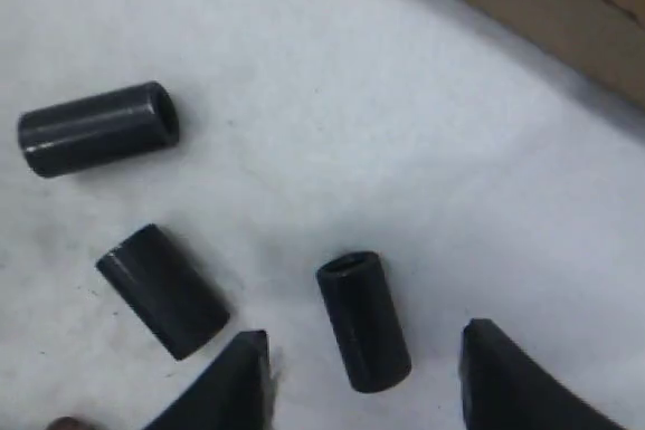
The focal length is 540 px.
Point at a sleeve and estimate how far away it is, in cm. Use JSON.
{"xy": [362, 319], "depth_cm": 14.1}
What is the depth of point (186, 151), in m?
0.146
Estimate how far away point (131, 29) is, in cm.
14.0
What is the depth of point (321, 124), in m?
0.145
